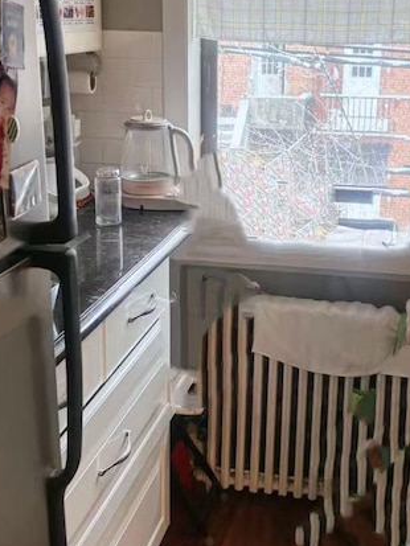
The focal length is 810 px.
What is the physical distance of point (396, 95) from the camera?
7.62 feet

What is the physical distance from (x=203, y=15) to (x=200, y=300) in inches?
33.9

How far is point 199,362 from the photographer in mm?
2547

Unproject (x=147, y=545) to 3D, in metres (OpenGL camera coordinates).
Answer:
(-0.15, -0.71, -2.21)

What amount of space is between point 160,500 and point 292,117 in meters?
1.15

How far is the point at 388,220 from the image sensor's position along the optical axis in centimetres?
244

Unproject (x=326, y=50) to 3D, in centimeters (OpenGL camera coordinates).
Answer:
(35, 65, -231)

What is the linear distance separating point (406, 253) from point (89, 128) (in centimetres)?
103

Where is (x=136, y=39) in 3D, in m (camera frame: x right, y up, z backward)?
(-0.20, 0.69, -2.38)

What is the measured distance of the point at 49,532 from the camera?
126cm

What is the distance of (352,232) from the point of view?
8.05 ft

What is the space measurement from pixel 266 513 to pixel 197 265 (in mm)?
793

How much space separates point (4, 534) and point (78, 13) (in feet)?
5.01

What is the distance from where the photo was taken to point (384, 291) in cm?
244

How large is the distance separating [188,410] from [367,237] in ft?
2.44

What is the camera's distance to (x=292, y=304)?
7.93 ft

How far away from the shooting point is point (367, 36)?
220 cm

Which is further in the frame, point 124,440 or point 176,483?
point 176,483

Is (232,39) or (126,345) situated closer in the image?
(126,345)

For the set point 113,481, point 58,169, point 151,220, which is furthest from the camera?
point 151,220

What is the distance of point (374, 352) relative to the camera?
2.36 metres

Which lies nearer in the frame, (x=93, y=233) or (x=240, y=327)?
(x=93, y=233)

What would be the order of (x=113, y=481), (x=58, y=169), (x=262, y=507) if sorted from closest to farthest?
(x=58, y=169) < (x=113, y=481) < (x=262, y=507)
